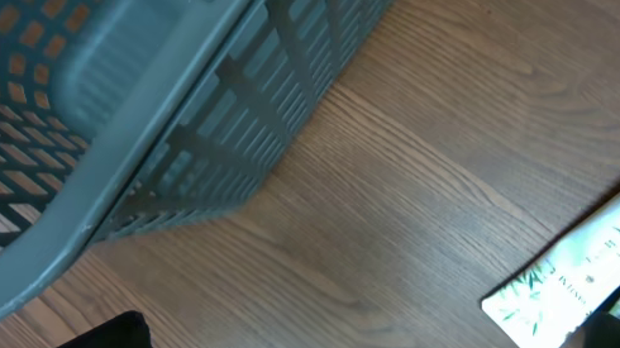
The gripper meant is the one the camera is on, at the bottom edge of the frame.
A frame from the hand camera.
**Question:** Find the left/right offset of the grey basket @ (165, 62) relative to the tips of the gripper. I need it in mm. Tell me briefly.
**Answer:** Around 64 mm to the left.

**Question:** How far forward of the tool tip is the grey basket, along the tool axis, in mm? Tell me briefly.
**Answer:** The grey basket: 69 mm.

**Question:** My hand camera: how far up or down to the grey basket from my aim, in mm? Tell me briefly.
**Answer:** Approximately 51 mm up.

